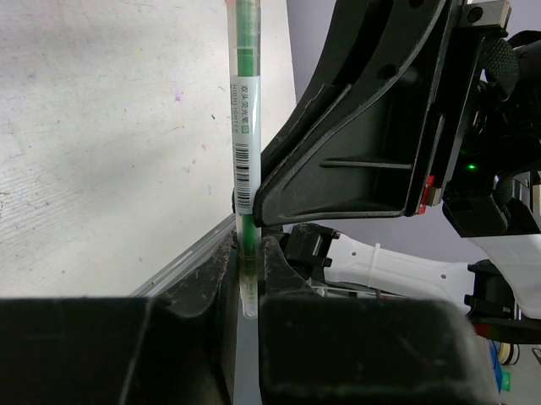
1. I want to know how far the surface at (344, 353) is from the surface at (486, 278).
That's roughly 18.4 in.
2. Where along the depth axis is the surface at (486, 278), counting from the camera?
That's 16.0 in.
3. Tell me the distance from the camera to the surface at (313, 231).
It's about 20.3 in away.
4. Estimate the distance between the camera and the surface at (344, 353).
I'd say 1.2 in.
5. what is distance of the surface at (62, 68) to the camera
I'd estimate 11.2 in.
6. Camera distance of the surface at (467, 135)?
Somewhere near 7.5 in.
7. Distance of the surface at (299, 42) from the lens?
Close to 25.7 in.
